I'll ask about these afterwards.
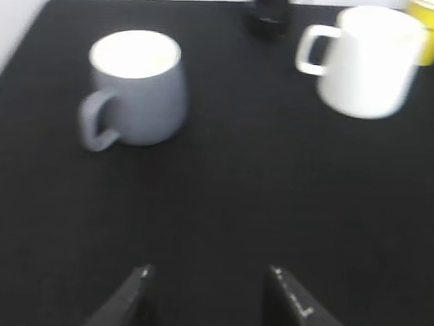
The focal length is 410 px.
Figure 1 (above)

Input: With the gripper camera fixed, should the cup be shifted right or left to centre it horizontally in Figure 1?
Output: right
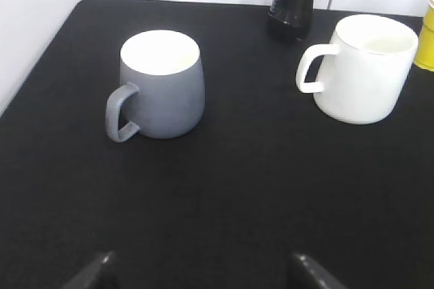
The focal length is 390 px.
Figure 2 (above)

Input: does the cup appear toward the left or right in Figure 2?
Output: right
